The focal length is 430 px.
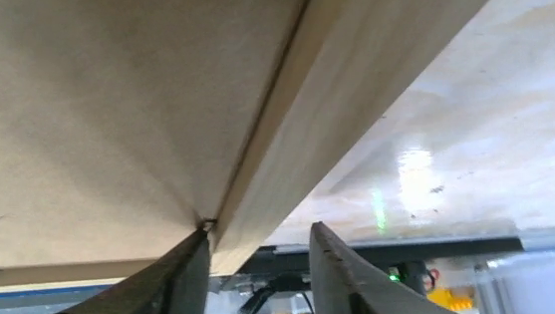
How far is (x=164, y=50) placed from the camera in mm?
60

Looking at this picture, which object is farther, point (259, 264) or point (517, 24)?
point (259, 264)

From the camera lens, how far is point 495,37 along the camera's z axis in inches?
3.02

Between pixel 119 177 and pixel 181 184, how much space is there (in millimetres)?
16

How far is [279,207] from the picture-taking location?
0.113 metres

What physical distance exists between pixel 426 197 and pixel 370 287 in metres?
0.093

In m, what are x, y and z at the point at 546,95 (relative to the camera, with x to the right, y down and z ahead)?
(0.062, -0.014, 0.100)

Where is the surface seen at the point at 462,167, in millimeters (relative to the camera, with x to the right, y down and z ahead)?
(61, 4, 143)

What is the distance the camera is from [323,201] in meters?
0.160

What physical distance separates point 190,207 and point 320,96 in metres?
0.074

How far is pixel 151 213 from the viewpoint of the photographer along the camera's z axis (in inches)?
4.99

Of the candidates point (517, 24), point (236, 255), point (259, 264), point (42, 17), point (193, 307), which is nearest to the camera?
point (42, 17)

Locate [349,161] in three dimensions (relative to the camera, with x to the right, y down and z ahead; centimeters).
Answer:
(2.0, 0.2, 12.4)

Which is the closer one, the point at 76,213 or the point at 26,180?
the point at 26,180

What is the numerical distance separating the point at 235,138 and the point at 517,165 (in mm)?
110

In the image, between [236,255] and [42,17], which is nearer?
[42,17]

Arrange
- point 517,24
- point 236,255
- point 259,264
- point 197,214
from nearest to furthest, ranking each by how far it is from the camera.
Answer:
point 517,24, point 197,214, point 236,255, point 259,264

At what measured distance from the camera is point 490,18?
71 mm

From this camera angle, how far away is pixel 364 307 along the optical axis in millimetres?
77

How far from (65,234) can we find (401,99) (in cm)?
11.0

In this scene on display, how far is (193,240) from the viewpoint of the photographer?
0.120 metres

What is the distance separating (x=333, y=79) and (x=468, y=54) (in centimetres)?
3.5

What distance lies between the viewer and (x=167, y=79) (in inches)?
2.61
